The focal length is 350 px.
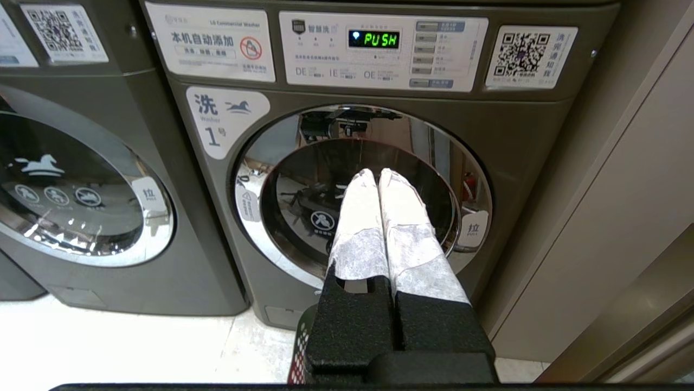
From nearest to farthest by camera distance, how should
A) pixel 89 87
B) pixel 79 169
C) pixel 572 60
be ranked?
1. pixel 572 60
2. pixel 89 87
3. pixel 79 169

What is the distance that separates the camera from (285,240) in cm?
82.1

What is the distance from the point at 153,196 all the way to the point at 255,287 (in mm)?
373

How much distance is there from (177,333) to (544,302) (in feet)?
3.597

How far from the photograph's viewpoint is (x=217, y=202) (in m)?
0.802

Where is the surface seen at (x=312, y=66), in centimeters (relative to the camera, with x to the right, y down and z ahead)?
(-5.2, -19.0, 52.1)

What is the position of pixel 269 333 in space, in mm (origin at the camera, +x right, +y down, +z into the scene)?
(-256, 448, 1154)

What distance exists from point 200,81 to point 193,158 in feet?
0.790

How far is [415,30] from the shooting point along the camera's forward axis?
473mm

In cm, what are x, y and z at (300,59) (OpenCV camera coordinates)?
(-7.0, -19.9, 51.7)

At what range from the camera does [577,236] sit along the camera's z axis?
2.299ft

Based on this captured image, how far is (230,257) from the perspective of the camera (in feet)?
3.321

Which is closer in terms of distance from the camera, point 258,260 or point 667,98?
point 667,98

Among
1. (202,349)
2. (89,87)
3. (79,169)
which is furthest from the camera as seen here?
(202,349)

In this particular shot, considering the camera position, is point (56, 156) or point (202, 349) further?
point (202, 349)

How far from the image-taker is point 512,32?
46.9 centimetres

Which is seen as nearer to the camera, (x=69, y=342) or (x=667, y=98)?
(x=667, y=98)

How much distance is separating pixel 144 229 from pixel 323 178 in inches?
20.14

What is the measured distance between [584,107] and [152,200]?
0.883 metres

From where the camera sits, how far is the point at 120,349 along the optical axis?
111.7 cm

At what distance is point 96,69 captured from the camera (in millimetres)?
599

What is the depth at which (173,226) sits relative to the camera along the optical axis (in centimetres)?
87.0

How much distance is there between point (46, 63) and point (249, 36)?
0.374m
